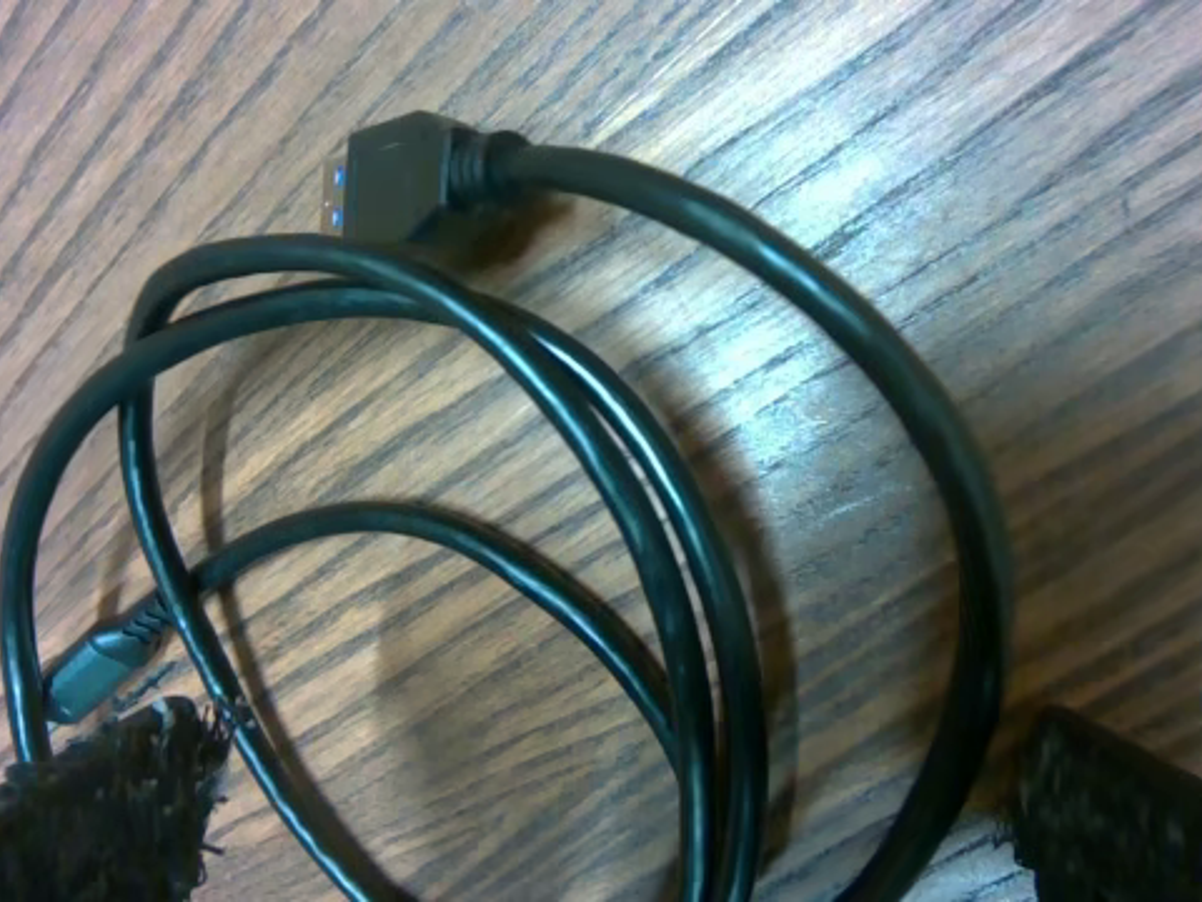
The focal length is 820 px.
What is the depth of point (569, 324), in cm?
11.5
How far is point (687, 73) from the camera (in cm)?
10.6
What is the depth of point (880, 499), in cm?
10.3
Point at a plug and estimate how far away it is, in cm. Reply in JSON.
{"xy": [414, 189], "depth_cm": 10.5}
